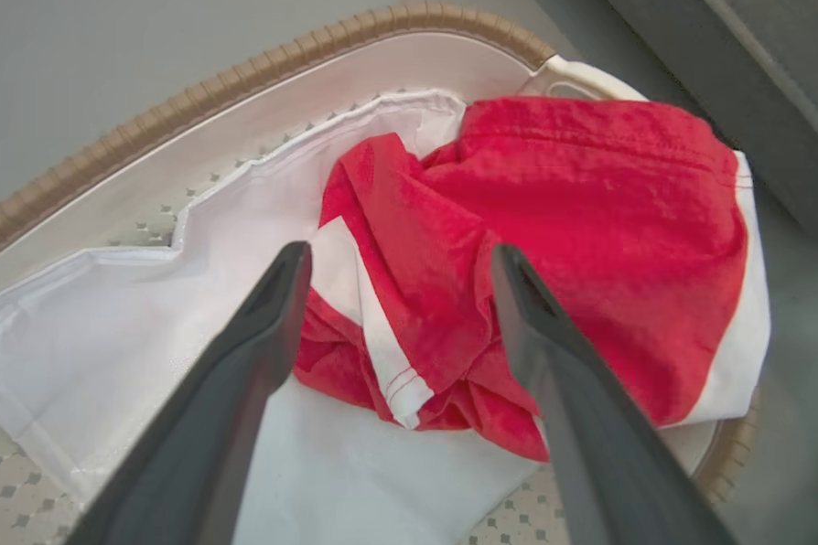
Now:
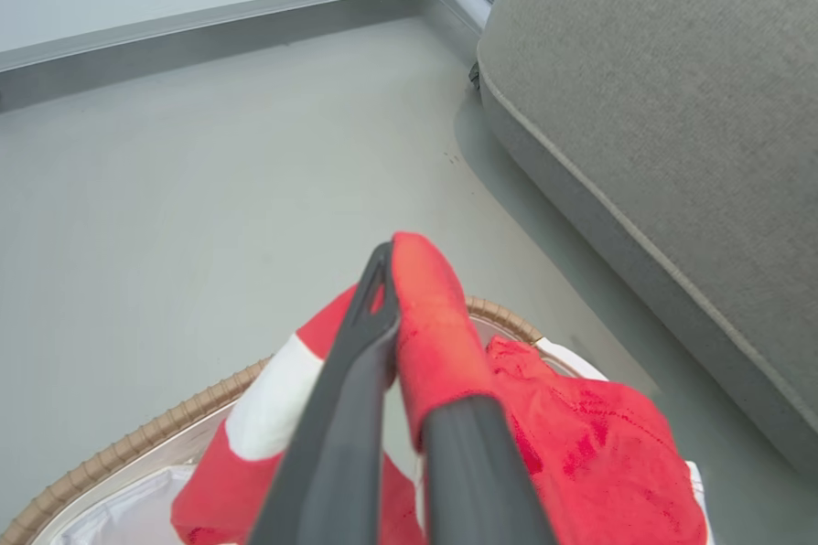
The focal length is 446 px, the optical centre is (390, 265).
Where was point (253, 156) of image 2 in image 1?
out of view
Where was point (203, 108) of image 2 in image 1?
out of view
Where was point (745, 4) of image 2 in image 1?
out of view
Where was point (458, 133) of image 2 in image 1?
out of view
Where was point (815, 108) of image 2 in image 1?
out of view
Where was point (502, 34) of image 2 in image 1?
out of view
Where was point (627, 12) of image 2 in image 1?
out of view
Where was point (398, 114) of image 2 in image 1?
out of view
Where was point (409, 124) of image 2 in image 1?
out of view
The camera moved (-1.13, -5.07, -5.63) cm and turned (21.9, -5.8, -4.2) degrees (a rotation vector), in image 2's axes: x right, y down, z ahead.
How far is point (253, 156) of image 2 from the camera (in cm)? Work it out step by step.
In image 1: out of view, so can't triangulate
Estimated depth ≈ 50.7 cm
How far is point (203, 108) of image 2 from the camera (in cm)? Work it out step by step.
In image 1: out of view, so can't triangulate
Estimated depth ≈ 53.7 cm
